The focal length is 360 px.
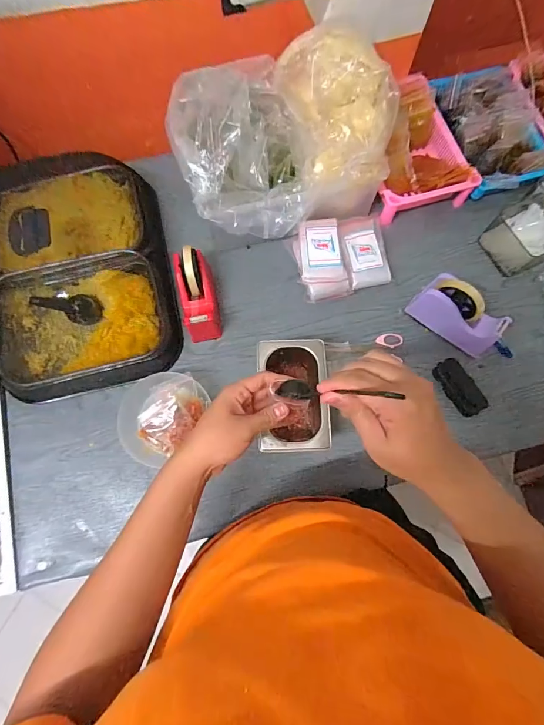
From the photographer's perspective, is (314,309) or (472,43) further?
(472,43)

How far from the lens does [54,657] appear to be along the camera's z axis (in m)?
0.324

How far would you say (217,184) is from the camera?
23.63 inches

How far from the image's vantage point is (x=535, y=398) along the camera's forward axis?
68.0 centimetres

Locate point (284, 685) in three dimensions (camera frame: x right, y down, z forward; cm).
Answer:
(0.7, 18.3, 20.4)

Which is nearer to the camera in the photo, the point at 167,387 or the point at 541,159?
the point at 167,387

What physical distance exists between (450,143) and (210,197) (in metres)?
0.533

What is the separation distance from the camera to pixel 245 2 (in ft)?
1.909

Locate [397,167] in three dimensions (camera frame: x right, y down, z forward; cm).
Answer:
(26.0, -40.3, 74.5)

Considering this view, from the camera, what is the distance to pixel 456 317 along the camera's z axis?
643 millimetres

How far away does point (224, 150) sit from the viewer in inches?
22.14

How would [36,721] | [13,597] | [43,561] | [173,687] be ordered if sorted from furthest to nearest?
[13,597]
[43,561]
[36,721]
[173,687]

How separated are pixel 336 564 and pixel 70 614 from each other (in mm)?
259

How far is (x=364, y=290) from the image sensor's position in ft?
2.305

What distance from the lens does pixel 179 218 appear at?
776 millimetres

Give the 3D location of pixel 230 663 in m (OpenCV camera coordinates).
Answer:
(-0.026, 0.189, 0.226)

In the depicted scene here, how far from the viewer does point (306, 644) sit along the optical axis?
23.1 centimetres

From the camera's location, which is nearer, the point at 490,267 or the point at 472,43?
the point at 490,267

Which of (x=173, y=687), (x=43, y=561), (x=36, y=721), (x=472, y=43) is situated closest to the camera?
(x=173, y=687)

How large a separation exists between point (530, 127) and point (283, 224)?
1.959 feet

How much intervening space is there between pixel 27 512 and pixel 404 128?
1021 millimetres

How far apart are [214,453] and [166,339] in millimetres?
336

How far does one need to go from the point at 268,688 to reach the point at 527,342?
0.724 m
